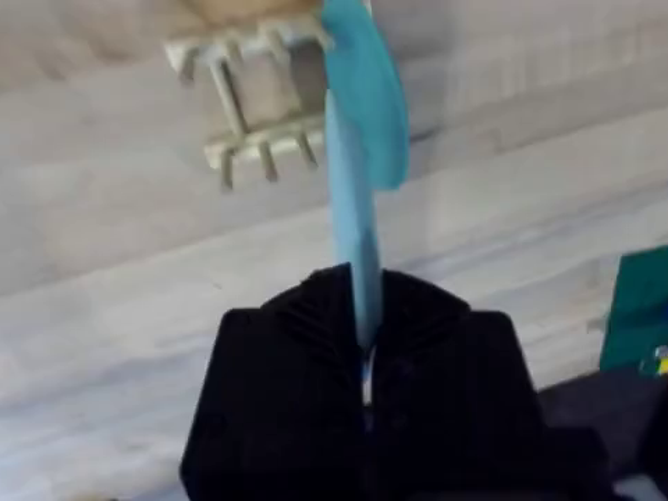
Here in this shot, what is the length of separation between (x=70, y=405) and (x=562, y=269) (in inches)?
18.06

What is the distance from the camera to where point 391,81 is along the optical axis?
231mm

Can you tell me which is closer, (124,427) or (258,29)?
(258,29)

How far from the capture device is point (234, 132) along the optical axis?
345mm

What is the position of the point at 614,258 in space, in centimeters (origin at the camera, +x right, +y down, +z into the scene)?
(27.0, 0.7, 47.7)

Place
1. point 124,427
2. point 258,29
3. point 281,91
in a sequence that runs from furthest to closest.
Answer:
point 124,427
point 281,91
point 258,29

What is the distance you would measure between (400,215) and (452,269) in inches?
3.18

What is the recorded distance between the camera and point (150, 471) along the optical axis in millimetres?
520

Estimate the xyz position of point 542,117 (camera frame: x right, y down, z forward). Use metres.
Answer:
(0.160, -0.102, 0.382)

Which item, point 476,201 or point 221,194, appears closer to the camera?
point 221,194

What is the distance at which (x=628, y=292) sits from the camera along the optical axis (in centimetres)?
50.4

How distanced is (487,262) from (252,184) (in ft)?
0.722

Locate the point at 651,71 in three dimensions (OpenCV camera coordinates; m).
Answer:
(0.245, -0.138, 0.378)

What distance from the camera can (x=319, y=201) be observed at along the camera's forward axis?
386 mm

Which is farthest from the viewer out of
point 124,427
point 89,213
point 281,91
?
point 124,427

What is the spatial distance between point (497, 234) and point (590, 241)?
0.323ft

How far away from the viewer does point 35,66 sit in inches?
12.08

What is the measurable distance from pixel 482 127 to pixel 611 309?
0.273m

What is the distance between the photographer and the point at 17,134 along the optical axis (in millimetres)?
325

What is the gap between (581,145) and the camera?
1.320 ft

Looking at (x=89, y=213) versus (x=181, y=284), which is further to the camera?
(x=181, y=284)

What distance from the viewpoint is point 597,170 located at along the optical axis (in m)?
0.418

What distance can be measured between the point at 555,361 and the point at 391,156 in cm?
39.3
